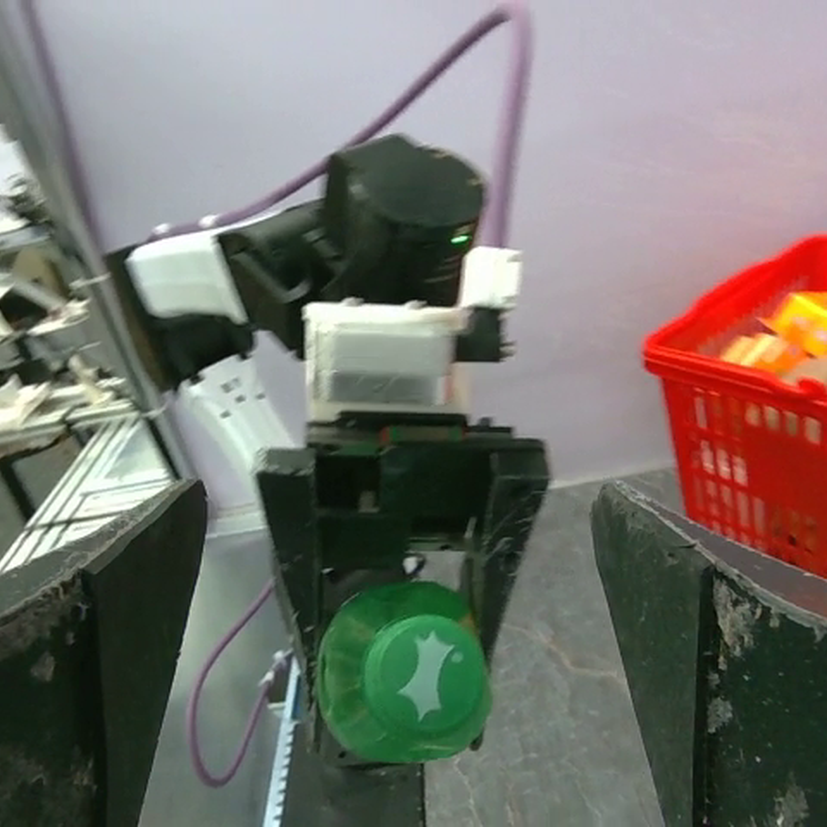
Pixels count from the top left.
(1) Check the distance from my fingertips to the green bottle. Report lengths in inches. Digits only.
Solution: 2.1
